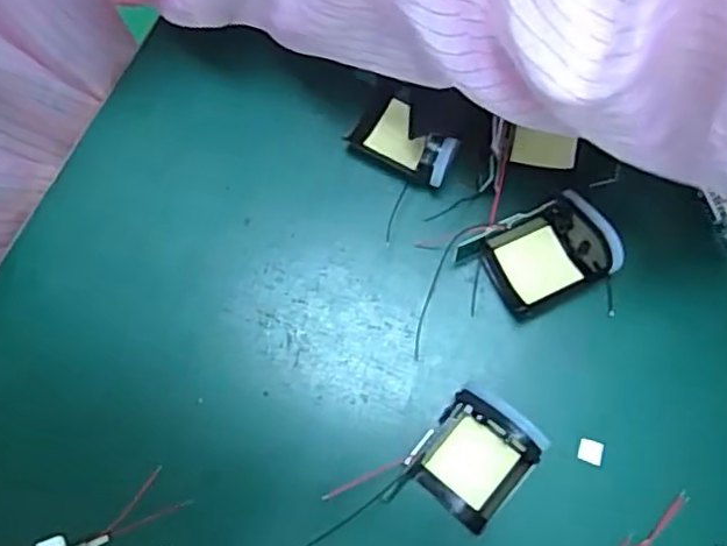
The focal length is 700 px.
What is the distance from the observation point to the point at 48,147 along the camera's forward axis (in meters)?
0.285

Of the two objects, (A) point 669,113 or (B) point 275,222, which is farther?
(B) point 275,222

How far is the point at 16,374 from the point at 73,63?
12.0 cm

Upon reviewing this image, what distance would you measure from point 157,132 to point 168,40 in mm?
38

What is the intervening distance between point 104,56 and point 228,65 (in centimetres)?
4.8

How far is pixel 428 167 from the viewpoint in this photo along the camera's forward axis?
0.268 metres

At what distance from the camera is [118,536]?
25.3cm

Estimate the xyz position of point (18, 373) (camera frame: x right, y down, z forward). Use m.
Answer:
(-0.131, 0.038, 0.272)

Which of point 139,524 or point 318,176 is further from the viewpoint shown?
point 318,176

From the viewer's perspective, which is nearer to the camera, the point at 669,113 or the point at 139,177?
the point at 669,113

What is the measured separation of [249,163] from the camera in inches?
11.49

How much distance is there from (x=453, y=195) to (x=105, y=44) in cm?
15.0

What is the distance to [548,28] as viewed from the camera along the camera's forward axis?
0.614ft

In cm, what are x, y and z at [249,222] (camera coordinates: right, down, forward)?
(-4.6, -2.0, 28.9)

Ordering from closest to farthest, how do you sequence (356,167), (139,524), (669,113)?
(669,113), (139,524), (356,167)

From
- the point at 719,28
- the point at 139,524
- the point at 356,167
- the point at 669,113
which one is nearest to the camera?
the point at 719,28

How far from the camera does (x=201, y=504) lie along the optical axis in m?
0.257

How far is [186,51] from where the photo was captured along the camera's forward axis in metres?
0.296

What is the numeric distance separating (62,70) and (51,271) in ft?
0.249

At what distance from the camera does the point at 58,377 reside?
0.272 metres

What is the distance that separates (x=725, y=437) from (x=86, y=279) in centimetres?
25.1

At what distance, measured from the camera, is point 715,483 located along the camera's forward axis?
25.3 cm

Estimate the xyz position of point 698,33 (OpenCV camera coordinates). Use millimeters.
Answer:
(85, -61, 178)
